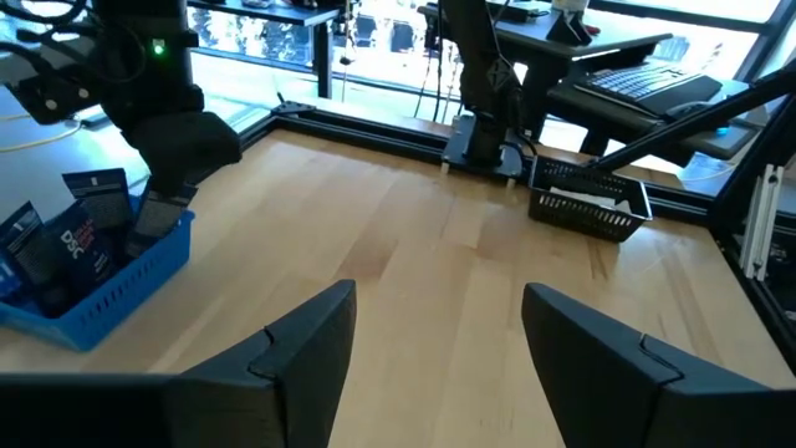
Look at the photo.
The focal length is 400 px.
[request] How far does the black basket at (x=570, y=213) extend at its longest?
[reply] 17.1 cm
